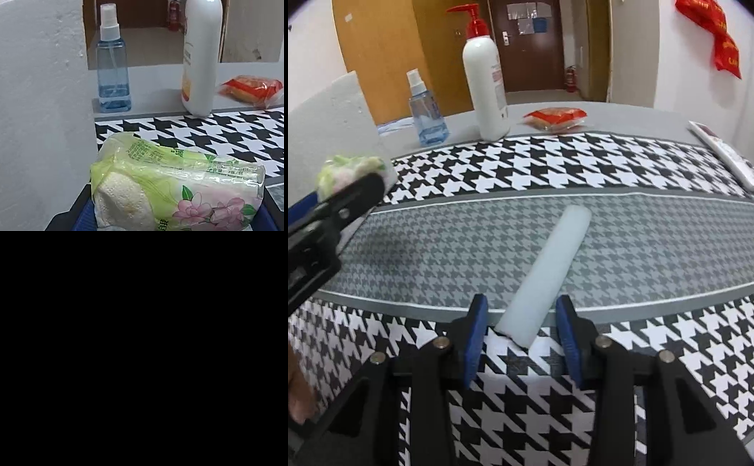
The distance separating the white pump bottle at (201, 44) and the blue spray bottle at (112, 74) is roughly 10.8 cm.
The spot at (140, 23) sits 369.0 cm from the camera.
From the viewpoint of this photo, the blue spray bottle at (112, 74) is 30.5 cm away.
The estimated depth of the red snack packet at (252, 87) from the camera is 32.7 cm.
